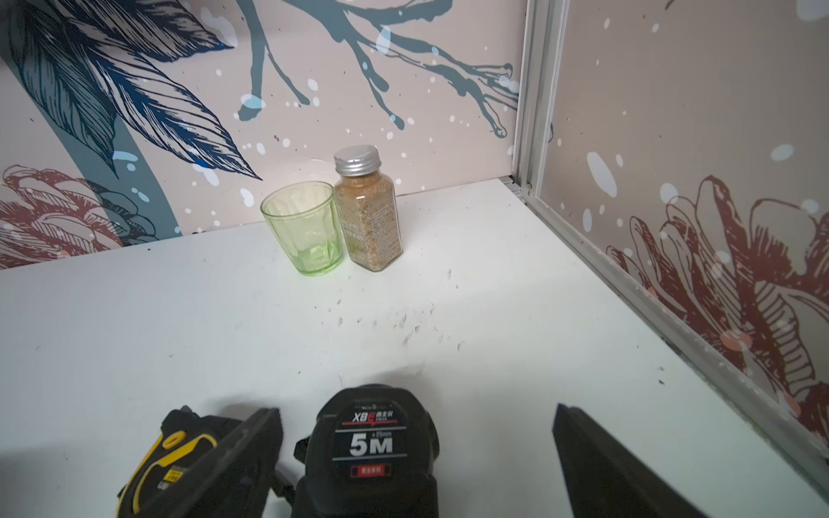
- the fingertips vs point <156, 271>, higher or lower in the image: lower
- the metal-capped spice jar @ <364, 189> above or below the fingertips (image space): above
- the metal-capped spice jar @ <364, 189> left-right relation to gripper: left
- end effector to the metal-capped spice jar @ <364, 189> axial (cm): 21
